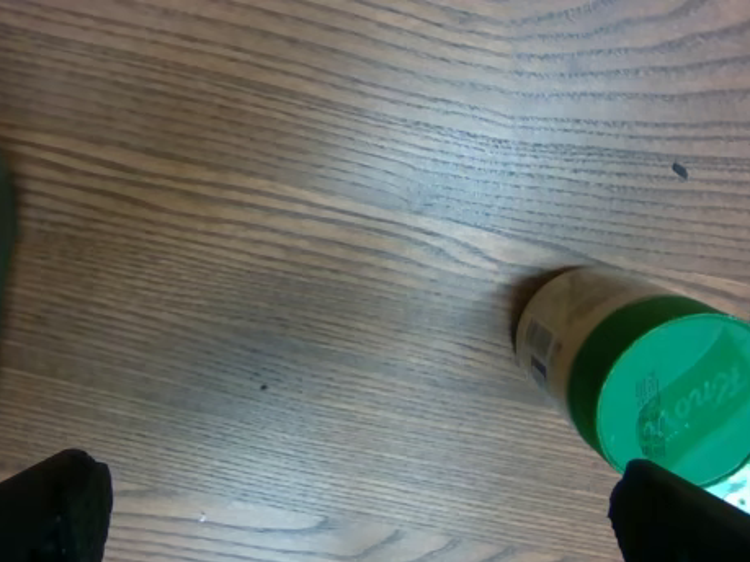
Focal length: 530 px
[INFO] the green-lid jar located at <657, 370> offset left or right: right: 10.0 centimetres
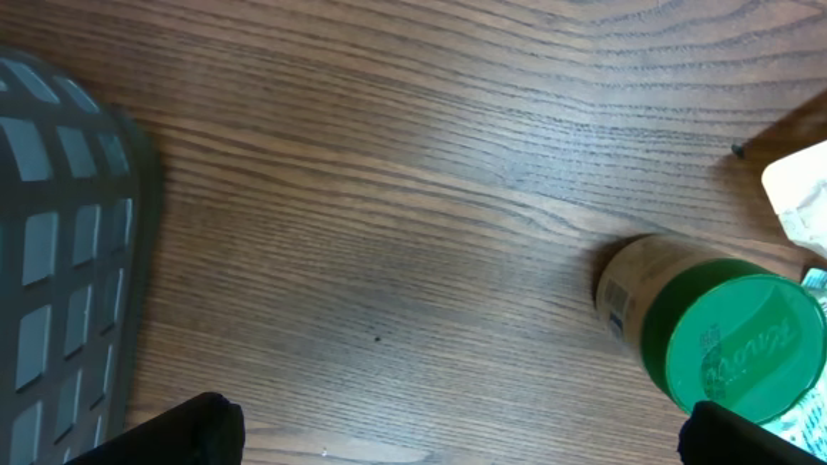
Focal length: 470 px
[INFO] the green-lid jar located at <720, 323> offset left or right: right: 10.1 centimetres
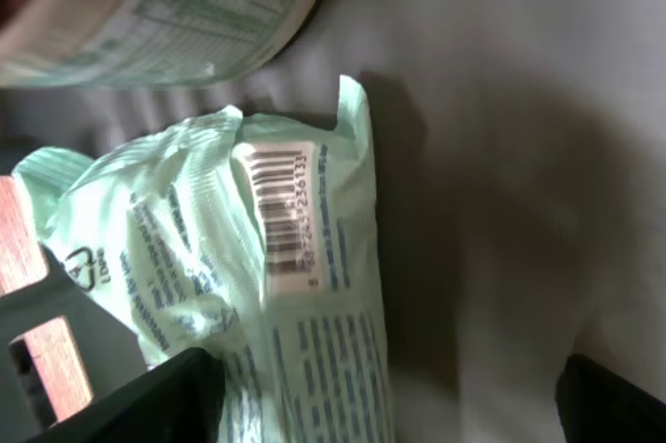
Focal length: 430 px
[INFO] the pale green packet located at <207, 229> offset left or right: left: 3.5 centimetres
